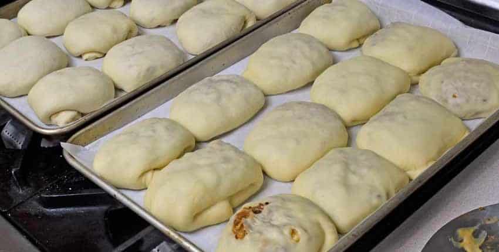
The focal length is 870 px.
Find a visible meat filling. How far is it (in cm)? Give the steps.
Pixel: (243, 215)
Endpoints: (233, 234), (265, 202)
Size in pixels = √((265 − 233)² + (234 − 202)²) = 45 px
Real size ≈ 3.7 cm
Distance from the camera = focal length × real size / size in pixels = 870 × 3.7 / 45 = 71.5 cm
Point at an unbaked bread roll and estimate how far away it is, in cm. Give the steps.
Pixel: (202, 186)
Endpoints: (148, 210), (258, 163)
Size in pixels = √((258 − 148)² + (210 − 163)²) = 120 px
Real size ≈ 10.5 cm
Distance from the camera = focal length × real size / size in pixels = 870 × 10.5 / 120 = 76.1 cm
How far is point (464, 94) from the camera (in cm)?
86.3
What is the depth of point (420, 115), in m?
0.823
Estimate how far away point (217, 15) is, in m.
1.004
